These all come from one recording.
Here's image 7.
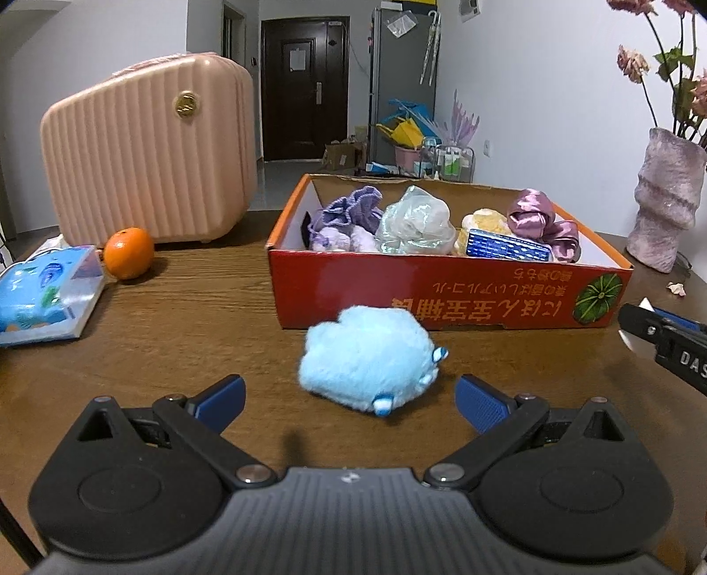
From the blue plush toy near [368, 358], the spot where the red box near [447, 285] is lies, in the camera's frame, 6.0 cm to the right, 4.3 cm up and 4.6 cm forward.
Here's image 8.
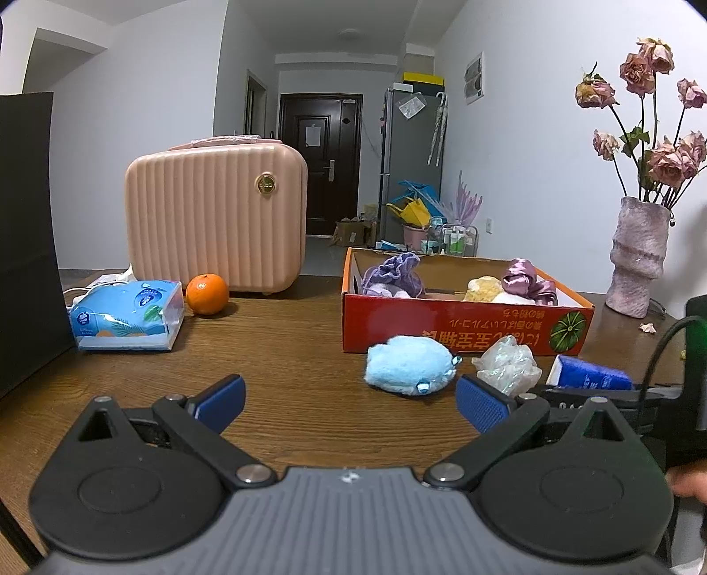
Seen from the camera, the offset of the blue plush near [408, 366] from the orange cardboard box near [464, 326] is 7.4 cm to the left, 2.9 cm down and 6.3 cm back.
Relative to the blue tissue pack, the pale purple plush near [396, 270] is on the right in the image.
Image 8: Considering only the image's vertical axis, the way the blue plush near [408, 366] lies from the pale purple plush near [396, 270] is down.
